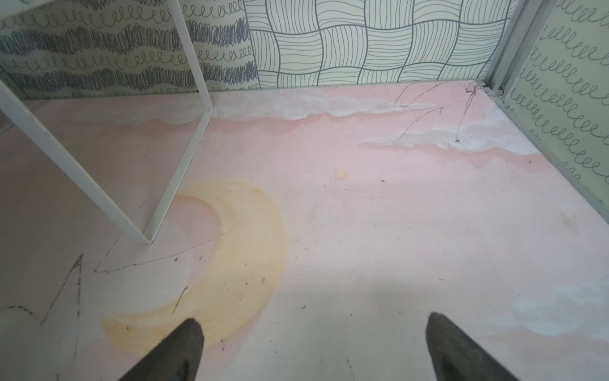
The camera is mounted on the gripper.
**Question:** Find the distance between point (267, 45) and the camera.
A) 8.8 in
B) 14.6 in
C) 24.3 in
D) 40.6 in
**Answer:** B

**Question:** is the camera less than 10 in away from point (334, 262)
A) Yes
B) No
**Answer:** A

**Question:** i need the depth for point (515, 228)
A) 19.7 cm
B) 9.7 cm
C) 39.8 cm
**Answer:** A

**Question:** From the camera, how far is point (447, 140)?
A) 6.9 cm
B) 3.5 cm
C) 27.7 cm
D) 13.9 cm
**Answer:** C

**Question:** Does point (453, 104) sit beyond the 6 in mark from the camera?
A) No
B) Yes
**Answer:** B

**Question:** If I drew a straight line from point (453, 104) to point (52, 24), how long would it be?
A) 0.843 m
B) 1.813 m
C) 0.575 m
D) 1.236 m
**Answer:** C

